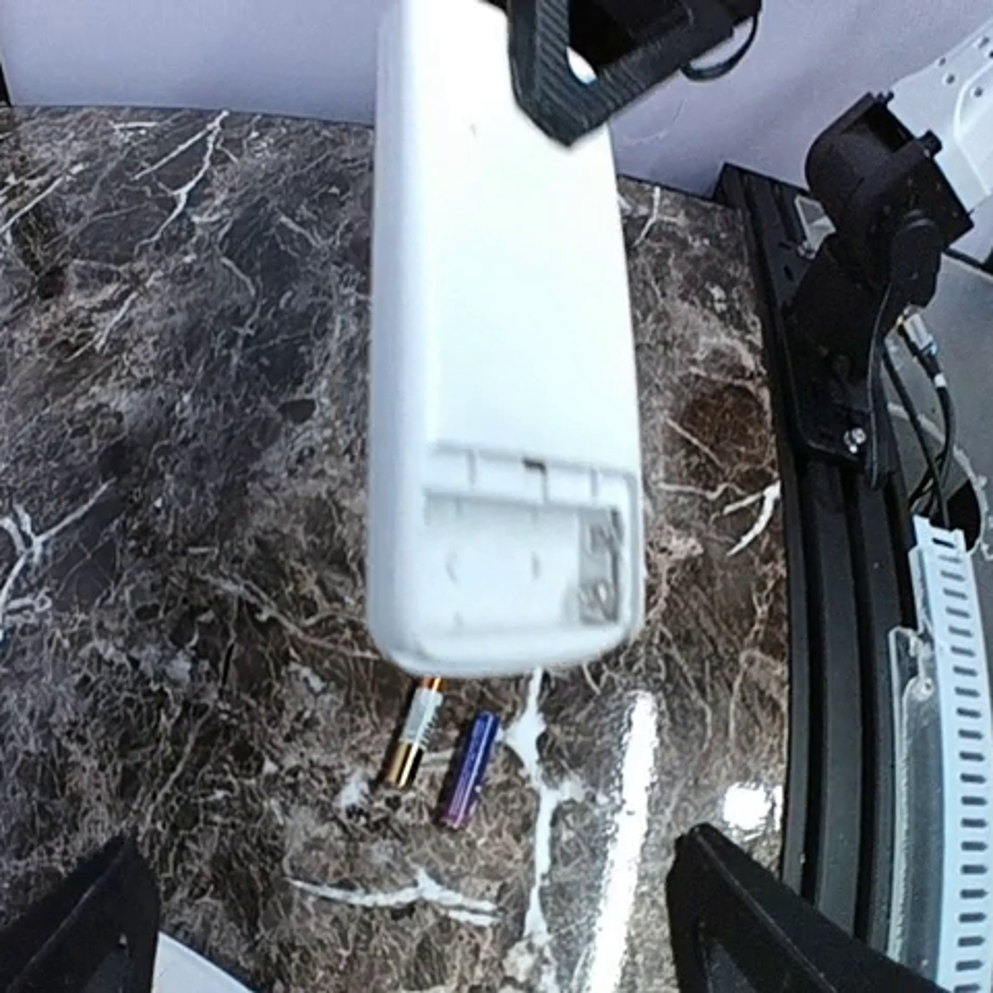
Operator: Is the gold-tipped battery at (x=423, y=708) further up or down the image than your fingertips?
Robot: up
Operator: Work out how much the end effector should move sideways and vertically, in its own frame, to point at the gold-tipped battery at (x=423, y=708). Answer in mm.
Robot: right: 5 millimeters and down: 81 millimeters
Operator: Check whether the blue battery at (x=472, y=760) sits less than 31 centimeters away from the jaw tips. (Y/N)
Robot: Y
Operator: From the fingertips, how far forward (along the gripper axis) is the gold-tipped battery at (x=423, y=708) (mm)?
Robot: 132 millimeters
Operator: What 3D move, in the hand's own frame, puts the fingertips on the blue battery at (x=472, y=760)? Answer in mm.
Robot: right: 23 millimeters, down: 92 millimeters and forward: 117 millimeters
